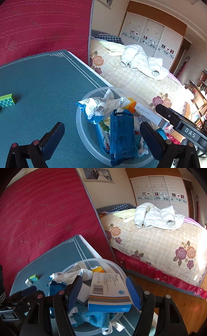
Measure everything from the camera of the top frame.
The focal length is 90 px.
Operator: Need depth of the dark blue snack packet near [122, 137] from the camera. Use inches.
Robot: Roughly 5.1 inches
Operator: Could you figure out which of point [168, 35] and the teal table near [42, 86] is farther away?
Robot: Point [168, 35]
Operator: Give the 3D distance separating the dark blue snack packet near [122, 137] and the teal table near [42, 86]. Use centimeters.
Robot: Roughly 26.4 centimeters
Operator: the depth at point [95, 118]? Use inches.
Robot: Roughly 6.0 inches
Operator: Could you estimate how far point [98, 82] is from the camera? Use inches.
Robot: Roughly 13.3 inches
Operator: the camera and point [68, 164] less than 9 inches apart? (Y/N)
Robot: Y
